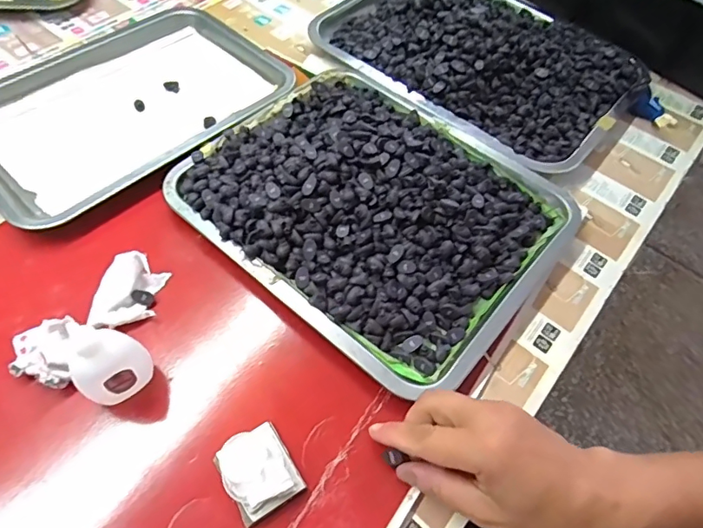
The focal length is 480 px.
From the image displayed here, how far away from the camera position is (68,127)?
0.496 meters

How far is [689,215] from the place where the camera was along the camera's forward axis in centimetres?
131.8

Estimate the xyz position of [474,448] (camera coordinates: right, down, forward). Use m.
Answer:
(0.071, 0.106, 0.278)

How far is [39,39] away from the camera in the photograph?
575 mm

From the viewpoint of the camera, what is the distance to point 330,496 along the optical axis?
1.035 feet

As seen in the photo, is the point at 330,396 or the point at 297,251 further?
the point at 297,251

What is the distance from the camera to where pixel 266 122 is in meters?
0.480

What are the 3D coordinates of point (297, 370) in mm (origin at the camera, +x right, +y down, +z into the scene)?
(-41, 81, 367)

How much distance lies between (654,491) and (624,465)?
1.9cm

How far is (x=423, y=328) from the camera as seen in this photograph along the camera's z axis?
1.240ft

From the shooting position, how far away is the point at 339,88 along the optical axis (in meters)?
0.508

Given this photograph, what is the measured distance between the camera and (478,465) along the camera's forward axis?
277 mm

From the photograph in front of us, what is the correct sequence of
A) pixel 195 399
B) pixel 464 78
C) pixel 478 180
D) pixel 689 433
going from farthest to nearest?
1. pixel 689 433
2. pixel 195 399
3. pixel 464 78
4. pixel 478 180

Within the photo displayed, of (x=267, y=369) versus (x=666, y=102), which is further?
(x=666, y=102)

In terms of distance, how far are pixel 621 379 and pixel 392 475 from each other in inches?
39.05

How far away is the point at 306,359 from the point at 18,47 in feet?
1.696

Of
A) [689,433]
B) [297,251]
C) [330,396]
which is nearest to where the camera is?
[330,396]

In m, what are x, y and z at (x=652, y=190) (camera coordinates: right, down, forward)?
(0.302, -0.074, 0.486)

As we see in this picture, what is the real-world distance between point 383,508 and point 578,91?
1.522 feet

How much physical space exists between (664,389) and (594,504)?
1.002 meters

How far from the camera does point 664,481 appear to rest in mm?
293

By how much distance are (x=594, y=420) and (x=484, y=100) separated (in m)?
0.852

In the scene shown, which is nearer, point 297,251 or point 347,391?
point 347,391
